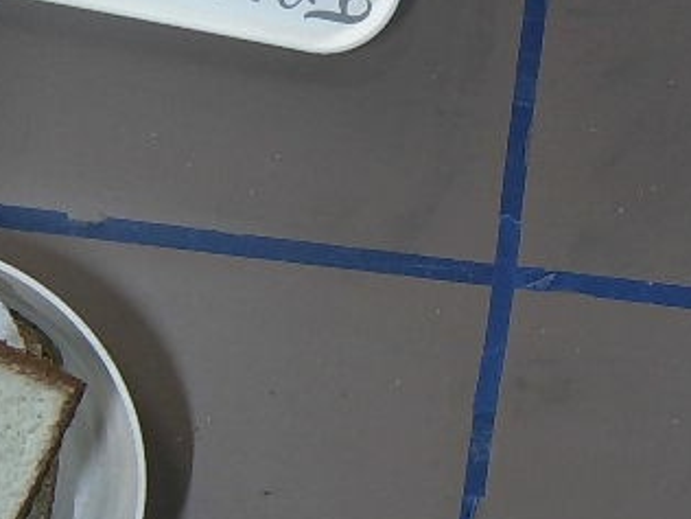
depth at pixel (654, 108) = 43.9 centimetres
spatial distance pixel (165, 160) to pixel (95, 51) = 5.3 centimetres
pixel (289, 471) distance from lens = 45.5 centimetres
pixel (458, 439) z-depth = 45.0 centimetres
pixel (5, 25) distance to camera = 44.8 centimetres
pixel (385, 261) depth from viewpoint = 44.7 centimetres
